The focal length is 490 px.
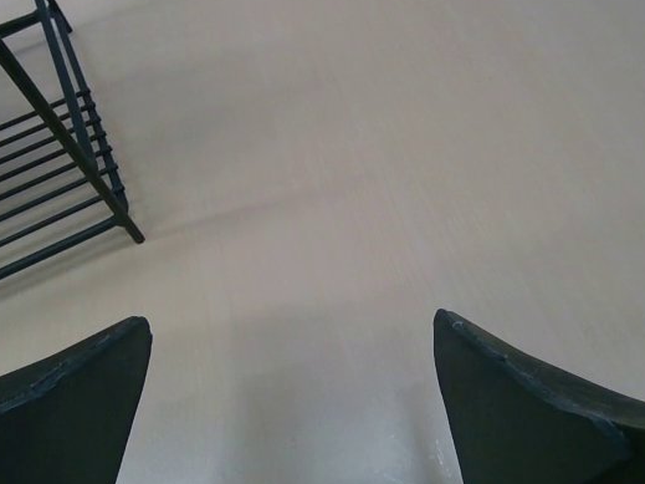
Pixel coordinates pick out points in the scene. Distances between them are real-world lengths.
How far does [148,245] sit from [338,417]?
0.399 ft

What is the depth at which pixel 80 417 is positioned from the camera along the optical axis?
0.102 m

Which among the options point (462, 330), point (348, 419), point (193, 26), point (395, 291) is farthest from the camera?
point (193, 26)

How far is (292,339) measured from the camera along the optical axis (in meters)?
0.203

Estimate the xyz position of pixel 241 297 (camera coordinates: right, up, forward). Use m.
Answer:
(-0.036, -0.025, 0.215)

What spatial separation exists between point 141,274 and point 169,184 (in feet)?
0.174

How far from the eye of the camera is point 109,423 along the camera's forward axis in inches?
4.59

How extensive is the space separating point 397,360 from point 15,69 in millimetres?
171

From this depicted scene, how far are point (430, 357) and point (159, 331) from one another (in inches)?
4.50

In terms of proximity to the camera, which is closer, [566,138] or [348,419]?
[348,419]

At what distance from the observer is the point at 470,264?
216 mm

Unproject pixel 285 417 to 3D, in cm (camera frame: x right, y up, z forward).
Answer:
(-1.4, -6.7, 18.6)

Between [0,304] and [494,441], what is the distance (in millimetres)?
223

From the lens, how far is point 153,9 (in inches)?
13.51

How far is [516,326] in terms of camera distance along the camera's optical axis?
199 millimetres

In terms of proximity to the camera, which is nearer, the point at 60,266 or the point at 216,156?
the point at 60,266

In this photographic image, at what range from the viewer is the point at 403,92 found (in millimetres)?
277

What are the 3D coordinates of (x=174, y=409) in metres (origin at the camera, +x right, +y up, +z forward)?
(-0.059, -0.067, 0.190)

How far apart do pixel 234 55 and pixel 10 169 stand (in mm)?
146

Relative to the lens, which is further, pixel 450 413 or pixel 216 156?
pixel 216 156

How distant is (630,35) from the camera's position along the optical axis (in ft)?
0.946

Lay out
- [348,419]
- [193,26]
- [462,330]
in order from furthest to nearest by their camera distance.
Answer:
[193,26] > [348,419] > [462,330]

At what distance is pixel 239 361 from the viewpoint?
0.653 ft
